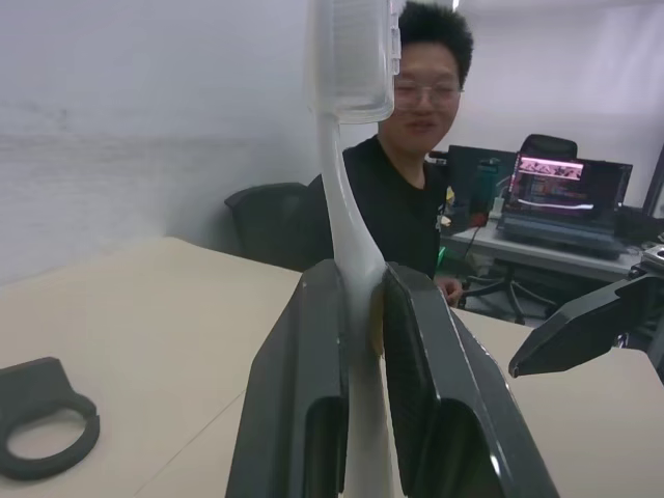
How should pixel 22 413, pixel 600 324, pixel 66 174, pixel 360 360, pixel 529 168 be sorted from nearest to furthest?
pixel 360 360, pixel 600 324, pixel 22 413, pixel 66 174, pixel 529 168

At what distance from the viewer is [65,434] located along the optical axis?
0.37 metres

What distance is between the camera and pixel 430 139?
827mm

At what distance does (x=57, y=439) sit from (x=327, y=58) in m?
0.42

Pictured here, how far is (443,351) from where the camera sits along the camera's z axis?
6.4 cm

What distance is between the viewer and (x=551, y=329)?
7.62 inches

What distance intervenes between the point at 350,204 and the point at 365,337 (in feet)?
0.10

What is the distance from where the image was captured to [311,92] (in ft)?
0.33

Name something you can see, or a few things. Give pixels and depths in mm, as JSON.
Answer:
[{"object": "person", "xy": [409, 197], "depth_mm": 876}]

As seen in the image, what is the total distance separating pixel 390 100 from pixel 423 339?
6.2 centimetres

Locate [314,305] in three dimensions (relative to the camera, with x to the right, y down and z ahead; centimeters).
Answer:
(-0.3, 1.0, 7.2)

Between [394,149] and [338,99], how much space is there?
2.578 feet

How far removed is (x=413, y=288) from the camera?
7.8 centimetres

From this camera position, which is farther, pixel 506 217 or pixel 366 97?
pixel 506 217

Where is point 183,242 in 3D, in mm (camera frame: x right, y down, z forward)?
(-357, -20, 979)

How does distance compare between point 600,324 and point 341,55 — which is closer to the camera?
point 341,55

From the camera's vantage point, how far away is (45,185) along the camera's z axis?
696 millimetres

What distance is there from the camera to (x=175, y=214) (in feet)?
3.11
